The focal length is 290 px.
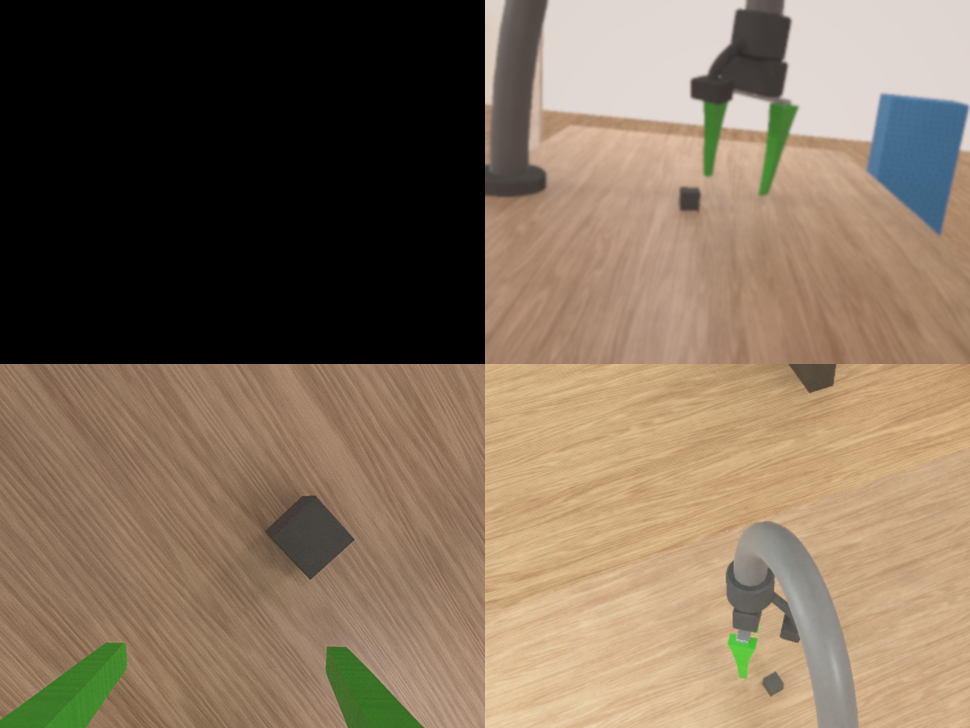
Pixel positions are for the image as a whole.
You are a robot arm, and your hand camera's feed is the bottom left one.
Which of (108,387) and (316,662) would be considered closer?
(108,387)

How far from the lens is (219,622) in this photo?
0.476 feet

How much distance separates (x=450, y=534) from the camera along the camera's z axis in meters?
0.141

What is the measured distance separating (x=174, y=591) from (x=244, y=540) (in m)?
0.041

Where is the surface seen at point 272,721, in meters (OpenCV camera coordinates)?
(0.016, 0.092, 0.154)

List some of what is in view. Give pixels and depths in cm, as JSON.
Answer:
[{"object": "block", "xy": [309, 534], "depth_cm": 11.5}]

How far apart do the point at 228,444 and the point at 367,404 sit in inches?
2.51

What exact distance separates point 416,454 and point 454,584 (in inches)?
2.62

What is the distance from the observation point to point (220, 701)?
5.97 inches

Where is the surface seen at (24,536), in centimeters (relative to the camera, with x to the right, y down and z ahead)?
(-10.0, -0.4, 13.6)

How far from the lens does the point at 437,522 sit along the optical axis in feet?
0.459

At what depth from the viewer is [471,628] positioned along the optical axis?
149 mm

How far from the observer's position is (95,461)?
0.132 meters

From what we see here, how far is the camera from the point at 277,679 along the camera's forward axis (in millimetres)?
151

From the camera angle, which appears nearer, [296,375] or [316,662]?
[296,375]

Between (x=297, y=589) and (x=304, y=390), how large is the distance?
9.0 cm

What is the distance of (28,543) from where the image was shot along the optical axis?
137 millimetres
